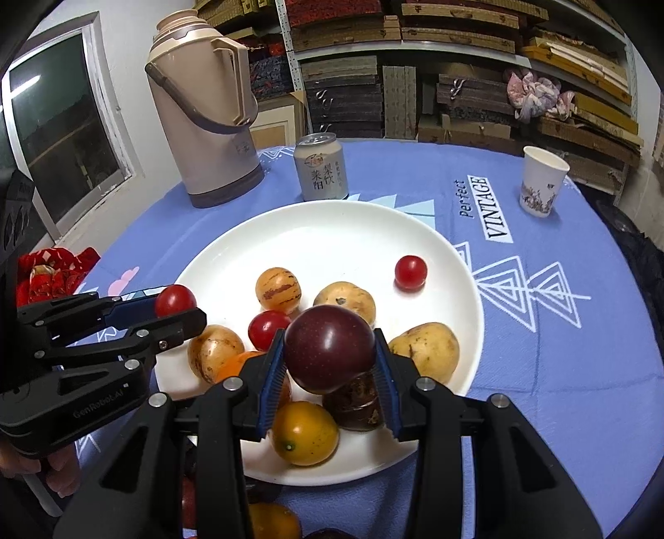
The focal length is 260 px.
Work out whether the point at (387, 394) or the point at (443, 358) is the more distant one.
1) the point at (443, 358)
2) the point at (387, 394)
1
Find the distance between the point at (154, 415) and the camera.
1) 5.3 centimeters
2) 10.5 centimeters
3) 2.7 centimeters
1
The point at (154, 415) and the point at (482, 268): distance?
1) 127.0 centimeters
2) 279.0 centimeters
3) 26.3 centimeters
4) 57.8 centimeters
3
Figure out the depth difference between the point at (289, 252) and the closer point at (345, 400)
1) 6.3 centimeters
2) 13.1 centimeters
2
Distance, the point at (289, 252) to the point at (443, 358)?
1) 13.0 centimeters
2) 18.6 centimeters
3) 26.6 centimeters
2
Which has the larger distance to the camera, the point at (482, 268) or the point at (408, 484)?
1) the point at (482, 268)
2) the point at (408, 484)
1
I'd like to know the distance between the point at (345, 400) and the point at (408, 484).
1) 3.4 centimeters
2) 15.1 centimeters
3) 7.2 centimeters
3
